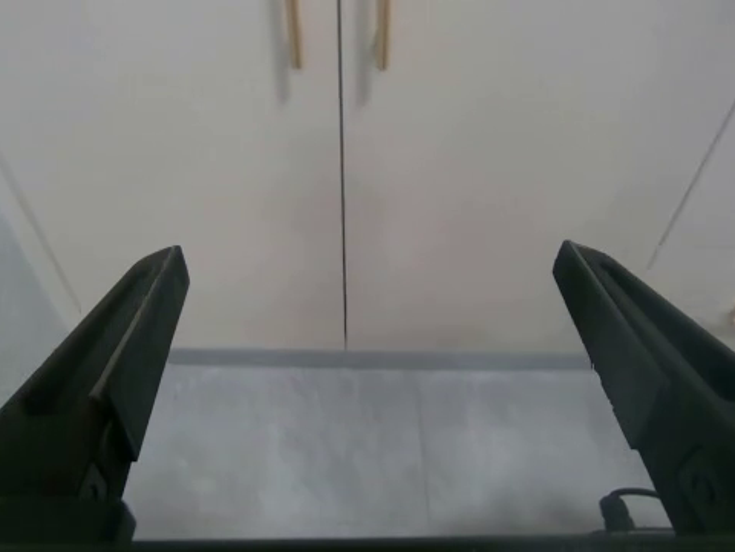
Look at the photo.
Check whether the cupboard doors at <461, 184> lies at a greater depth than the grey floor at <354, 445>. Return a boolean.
false
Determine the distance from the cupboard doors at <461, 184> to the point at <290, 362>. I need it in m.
0.497m
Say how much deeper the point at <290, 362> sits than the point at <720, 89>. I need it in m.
0.394m
